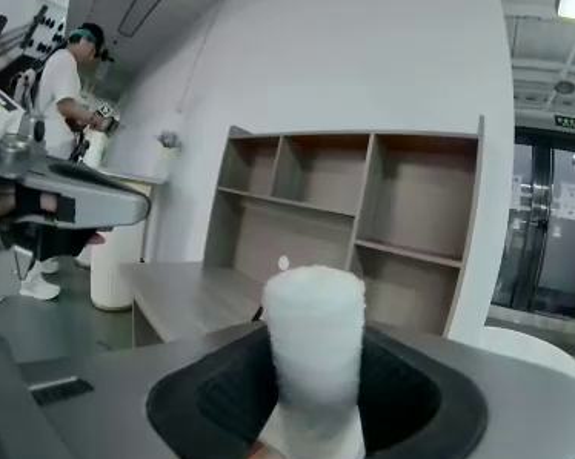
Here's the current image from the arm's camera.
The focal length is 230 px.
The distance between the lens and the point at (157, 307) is 570mm.
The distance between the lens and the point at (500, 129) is 426mm.
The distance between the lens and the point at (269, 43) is 1021mm.
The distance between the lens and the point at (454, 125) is 503mm.
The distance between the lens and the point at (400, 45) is 596mm.
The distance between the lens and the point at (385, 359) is 78mm.
